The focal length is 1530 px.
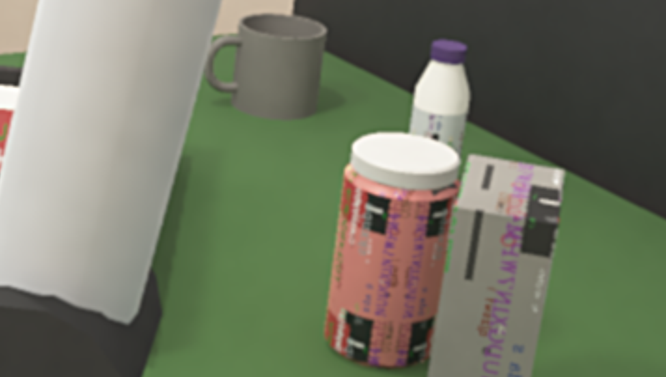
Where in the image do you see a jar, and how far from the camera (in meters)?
(390, 249), 1.019 meters

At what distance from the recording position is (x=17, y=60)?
160.1 cm

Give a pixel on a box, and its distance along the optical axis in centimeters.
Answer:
(489,312), 91.5 centimeters

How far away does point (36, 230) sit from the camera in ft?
2.32

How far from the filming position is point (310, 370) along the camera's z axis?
1.04 metres

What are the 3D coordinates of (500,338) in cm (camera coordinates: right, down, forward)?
(10.0, 9.0, 92.0)

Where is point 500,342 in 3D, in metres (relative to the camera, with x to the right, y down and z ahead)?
(0.100, 0.092, 0.920)

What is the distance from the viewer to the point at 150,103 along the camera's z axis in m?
0.69

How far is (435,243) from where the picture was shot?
3.370 ft

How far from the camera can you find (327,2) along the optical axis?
1788 millimetres

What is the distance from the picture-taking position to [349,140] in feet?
4.88

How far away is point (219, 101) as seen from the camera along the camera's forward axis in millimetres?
1553

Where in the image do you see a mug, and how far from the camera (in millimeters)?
(273, 66), 1501 millimeters
